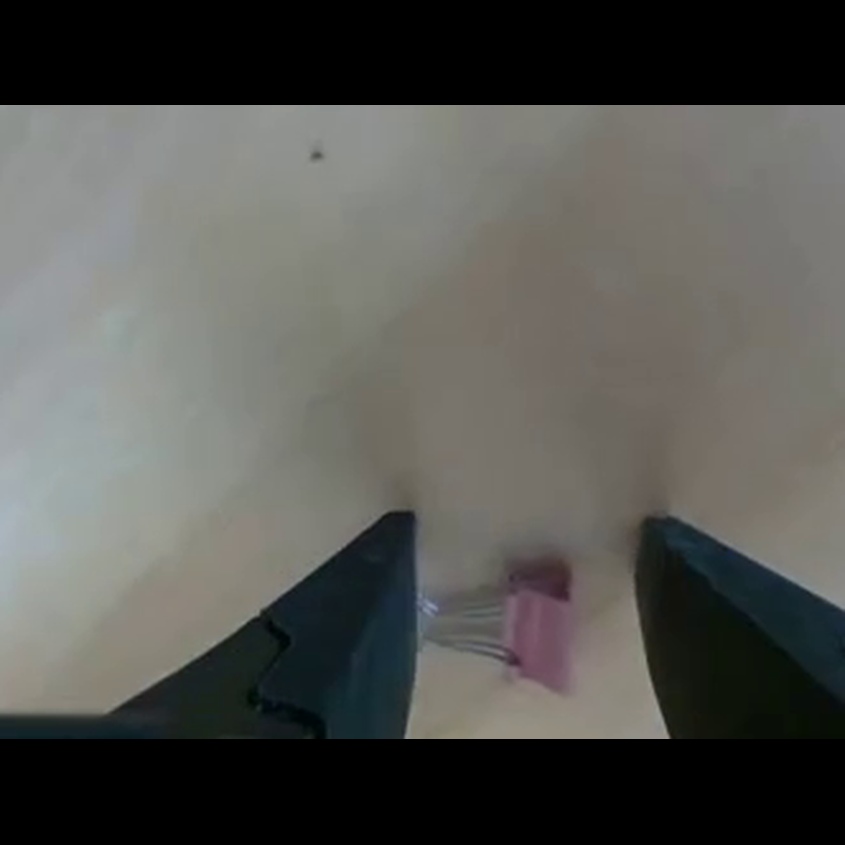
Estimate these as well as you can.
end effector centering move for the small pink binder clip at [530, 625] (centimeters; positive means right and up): 0.5, -1.6
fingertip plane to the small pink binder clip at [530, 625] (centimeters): 0.6
